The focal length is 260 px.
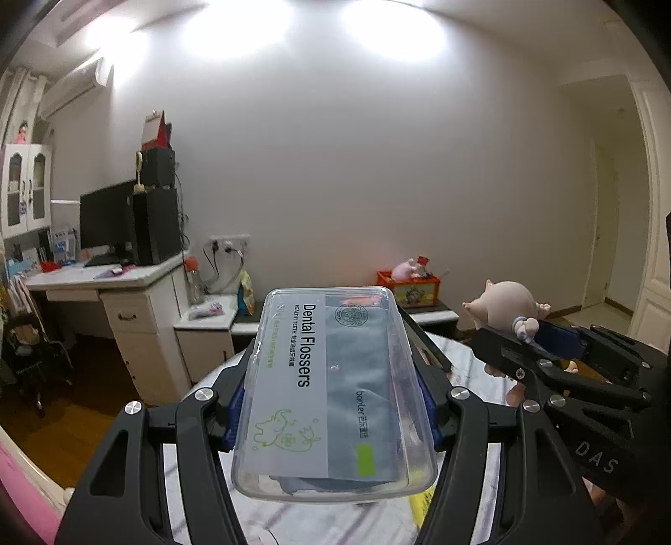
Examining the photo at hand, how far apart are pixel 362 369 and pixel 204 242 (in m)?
1.46

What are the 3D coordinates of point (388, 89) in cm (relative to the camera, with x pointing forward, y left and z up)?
(120.6, -35.0, 110.5)

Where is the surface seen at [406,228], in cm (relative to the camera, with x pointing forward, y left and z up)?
(146.4, -45.9, 28.0)

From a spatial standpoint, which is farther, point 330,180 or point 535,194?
point 535,194

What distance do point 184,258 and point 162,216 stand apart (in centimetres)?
27.7

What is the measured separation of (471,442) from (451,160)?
1695mm

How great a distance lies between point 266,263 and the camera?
1.42 meters

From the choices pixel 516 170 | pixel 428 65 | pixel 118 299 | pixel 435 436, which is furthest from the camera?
pixel 516 170

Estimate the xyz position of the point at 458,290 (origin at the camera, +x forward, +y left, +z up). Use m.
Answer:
(1.627, -0.892, -0.101)

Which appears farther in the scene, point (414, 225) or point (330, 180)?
point (414, 225)

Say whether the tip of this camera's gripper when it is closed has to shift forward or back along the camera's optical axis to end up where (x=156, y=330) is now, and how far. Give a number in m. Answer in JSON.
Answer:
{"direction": "forward", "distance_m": 0.783}

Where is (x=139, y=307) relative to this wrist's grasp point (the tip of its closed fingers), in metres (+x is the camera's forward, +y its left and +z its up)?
(0.730, 0.791, -0.095)

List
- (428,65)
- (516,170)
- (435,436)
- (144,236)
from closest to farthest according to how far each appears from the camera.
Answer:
(435,436) < (144,236) < (428,65) < (516,170)

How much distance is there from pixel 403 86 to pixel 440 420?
1.70m

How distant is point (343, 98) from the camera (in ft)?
3.95

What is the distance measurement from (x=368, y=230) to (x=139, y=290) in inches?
47.47

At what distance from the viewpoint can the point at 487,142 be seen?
1.36m

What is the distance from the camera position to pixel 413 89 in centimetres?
121.8

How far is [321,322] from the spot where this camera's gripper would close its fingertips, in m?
0.03

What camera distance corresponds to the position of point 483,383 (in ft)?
1.10

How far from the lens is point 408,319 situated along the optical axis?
0.48 metres

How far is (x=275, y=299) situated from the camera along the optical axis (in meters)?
0.11

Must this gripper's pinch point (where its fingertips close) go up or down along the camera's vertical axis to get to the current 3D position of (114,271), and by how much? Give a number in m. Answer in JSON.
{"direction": "up", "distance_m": 0.059}

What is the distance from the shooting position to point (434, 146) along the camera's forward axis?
1338mm

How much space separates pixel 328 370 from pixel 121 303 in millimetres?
1170

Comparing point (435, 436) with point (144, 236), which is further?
point (144, 236)

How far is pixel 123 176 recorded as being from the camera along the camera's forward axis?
1.15 meters
